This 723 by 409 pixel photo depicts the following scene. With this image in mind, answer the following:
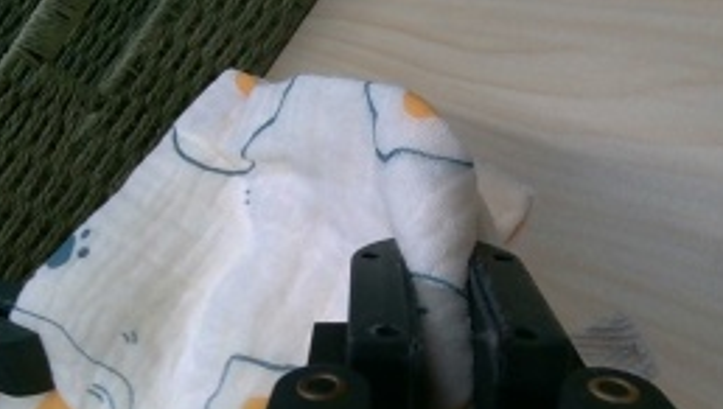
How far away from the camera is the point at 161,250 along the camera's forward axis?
0.550 feet

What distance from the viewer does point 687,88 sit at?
20.0cm

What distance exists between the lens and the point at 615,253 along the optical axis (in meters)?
0.191

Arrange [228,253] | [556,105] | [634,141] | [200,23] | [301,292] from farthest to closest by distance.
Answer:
1. [200,23]
2. [556,105]
3. [634,141]
4. [228,253]
5. [301,292]

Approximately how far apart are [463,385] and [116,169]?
0.318m

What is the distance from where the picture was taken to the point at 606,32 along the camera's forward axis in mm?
231

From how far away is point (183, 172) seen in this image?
0.175m

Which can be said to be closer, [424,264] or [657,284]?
[424,264]

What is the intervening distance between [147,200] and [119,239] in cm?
1.3

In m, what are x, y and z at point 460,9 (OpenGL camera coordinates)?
(0.047, 0.091, -0.291)

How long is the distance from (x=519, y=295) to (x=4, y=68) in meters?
0.314

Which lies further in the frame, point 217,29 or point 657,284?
point 217,29

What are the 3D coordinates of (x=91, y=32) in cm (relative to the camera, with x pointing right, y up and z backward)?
(-14.3, 9.1, -33.0)

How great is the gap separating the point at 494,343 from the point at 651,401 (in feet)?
0.065

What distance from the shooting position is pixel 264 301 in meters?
0.138

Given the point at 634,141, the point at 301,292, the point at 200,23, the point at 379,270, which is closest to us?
the point at 379,270

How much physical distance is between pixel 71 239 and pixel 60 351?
0.104 ft

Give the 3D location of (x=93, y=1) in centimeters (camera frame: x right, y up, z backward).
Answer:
(-13.9, 10.5, -32.5)

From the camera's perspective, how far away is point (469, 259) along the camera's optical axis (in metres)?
0.109

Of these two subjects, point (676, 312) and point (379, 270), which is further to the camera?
point (676, 312)

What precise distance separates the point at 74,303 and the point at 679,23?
214 millimetres

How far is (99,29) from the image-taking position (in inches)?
13.05

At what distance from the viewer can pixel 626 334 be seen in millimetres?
181
